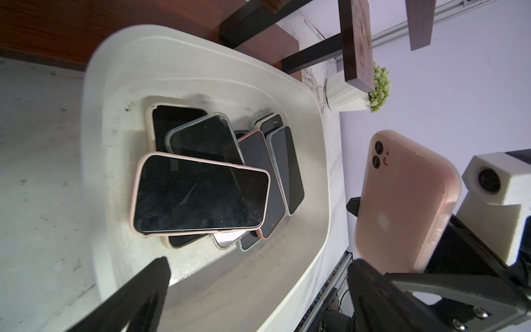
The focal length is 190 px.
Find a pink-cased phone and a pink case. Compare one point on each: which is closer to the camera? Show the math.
Pink-cased phone: pixel (412, 182), depth ≈ 14.2 cm
Pink case: pixel (148, 155), depth ≈ 17.8 cm
Depths: 14.2 < 17.8
Answer: pink-cased phone
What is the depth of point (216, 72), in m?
0.215
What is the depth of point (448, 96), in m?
0.565
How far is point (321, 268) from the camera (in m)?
0.523
